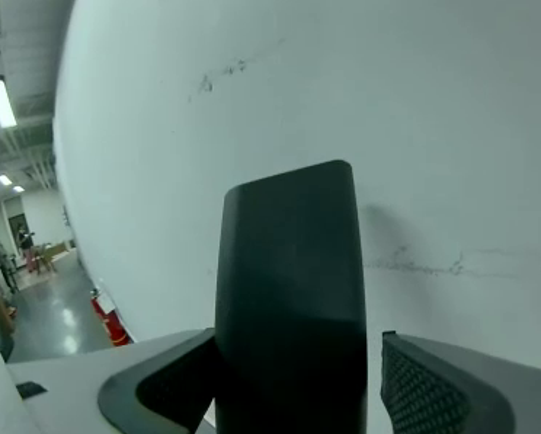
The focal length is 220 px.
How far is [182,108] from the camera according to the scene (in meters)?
0.209

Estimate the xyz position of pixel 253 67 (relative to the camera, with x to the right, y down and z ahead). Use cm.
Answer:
(-1.4, -10.8, 14.2)

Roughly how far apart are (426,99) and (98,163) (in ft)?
2.205

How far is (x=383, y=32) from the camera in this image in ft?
0.280

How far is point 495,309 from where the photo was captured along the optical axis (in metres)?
0.080

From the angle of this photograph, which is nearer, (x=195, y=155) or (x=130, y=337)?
(x=195, y=155)

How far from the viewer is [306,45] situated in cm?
11.4

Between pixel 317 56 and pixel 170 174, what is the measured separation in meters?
0.210

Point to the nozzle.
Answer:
[288, 354]

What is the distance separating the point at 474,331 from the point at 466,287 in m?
0.033

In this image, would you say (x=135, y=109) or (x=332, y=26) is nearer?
(x=332, y=26)

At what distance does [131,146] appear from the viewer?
0.318 meters

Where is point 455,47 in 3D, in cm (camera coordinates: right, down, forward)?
(8.4, -8.1, 6.6)

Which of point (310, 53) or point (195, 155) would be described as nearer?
point (310, 53)

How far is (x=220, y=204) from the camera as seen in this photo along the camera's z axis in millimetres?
208

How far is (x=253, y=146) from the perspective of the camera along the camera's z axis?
0.531ft

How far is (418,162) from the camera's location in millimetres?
95

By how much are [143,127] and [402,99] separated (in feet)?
1.027
